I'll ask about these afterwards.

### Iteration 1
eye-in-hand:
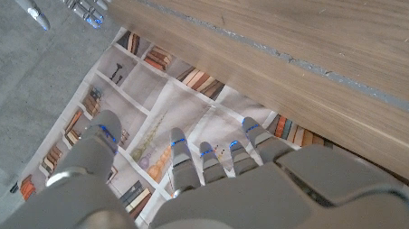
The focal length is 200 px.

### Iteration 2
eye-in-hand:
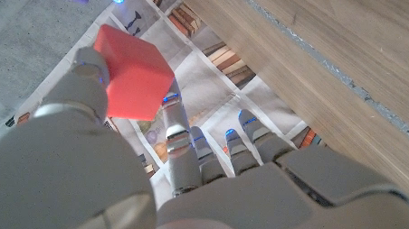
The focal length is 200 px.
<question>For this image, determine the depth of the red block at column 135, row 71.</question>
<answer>~12.7 centimetres.</answer>
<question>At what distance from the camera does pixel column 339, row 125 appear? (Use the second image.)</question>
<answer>~36.8 centimetres.</answer>
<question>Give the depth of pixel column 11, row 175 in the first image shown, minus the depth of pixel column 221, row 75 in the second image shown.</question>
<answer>30.5 centimetres.</answer>
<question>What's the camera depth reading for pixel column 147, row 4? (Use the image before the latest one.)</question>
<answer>~54.8 centimetres.</answer>
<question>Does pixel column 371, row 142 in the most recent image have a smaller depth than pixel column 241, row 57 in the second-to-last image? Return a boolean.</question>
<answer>True</answer>
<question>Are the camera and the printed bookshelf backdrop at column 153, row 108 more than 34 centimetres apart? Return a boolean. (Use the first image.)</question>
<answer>True</answer>
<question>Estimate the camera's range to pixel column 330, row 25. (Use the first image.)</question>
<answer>~23.3 centimetres.</answer>
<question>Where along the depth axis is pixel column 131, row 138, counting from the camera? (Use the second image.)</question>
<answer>~66.7 centimetres.</answer>
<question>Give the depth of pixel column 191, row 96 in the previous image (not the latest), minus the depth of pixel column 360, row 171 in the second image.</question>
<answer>64.9 centimetres.</answer>
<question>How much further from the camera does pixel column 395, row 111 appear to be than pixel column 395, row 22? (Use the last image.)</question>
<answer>~6.2 centimetres.</answer>
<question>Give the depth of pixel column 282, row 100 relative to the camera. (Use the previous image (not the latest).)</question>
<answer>~47.7 centimetres.</answer>
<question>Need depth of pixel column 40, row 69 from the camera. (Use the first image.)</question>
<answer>~85.7 centimetres.</answer>
